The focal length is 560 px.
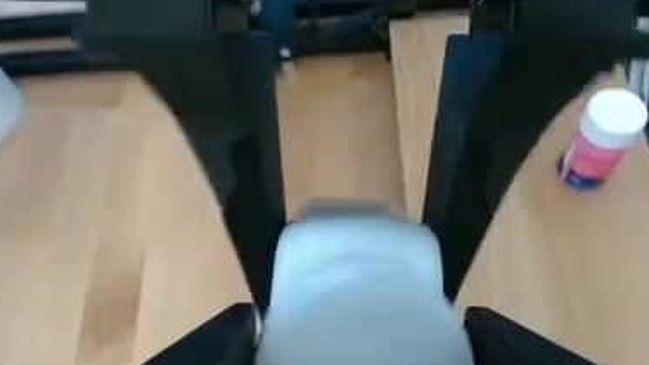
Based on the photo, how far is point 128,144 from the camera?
565 millimetres

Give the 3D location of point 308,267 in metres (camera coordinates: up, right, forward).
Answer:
(-0.017, -0.003, 0.109)

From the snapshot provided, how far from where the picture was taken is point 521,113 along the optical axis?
0.407 feet

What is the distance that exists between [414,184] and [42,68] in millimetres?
433

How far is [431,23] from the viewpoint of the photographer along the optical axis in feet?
1.84

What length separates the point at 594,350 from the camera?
0.38m

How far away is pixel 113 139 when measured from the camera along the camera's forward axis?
1.871ft

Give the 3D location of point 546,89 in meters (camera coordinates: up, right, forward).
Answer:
(0.019, 0.046, 0.120)

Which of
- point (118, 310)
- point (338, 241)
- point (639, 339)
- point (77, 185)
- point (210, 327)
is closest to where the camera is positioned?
point (210, 327)

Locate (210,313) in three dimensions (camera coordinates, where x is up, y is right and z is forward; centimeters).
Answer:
(-11.1, -9.6, 46.1)

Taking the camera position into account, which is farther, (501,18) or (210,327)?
(501,18)

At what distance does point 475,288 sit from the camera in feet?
1.34

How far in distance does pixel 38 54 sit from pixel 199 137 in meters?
0.59

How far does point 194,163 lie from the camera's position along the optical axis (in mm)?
547

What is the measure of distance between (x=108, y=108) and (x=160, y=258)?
195 millimetres

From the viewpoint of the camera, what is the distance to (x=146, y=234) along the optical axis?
0.51 metres

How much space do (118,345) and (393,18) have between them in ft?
1.31

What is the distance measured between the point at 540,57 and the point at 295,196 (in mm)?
413

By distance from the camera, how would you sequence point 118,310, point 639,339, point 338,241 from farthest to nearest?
1. point 118,310
2. point 639,339
3. point 338,241

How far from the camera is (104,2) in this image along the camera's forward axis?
10.7cm

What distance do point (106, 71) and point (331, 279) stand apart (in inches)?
23.29

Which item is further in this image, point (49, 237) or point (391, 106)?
point (391, 106)

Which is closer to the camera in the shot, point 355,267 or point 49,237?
point 355,267
